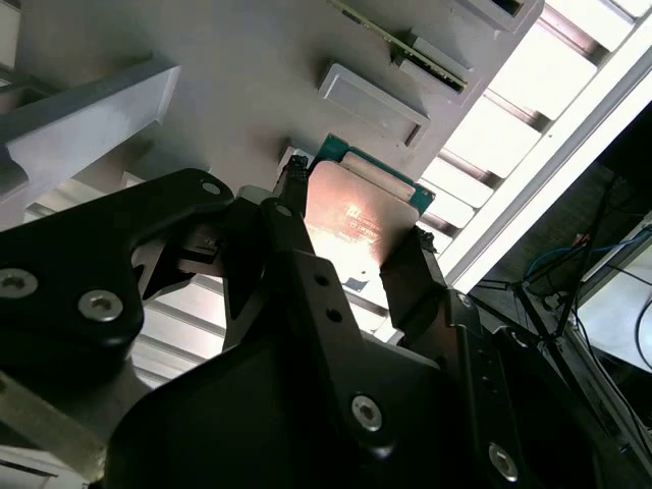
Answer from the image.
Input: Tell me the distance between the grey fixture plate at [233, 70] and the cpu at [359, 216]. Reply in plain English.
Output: Straight line: 112 millimetres.
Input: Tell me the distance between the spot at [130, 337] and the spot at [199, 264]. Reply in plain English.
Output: Straight line: 44 millimetres.
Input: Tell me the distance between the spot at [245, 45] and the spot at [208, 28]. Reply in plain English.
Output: Straight line: 19 millimetres.
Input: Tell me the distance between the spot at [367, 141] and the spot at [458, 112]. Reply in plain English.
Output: Straight line: 50 millimetres.
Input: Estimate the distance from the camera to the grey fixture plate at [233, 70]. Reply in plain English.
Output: That's 206 millimetres.
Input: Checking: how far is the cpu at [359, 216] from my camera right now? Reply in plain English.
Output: Its depth is about 151 millimetres.
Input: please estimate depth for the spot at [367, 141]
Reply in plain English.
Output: Its depth is about 221 millimetres.
